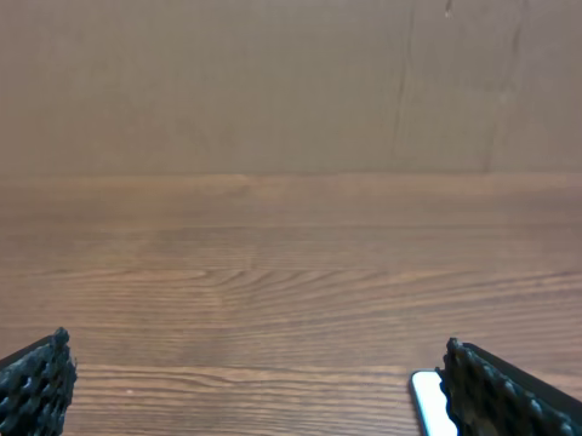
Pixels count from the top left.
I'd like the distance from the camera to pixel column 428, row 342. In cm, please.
32.6 cm

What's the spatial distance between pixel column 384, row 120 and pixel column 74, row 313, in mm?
476 mm

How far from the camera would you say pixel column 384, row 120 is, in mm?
592 mm

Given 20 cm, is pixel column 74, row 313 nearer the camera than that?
nope

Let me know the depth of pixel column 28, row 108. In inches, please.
22.2 in

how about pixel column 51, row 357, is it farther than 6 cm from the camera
yep

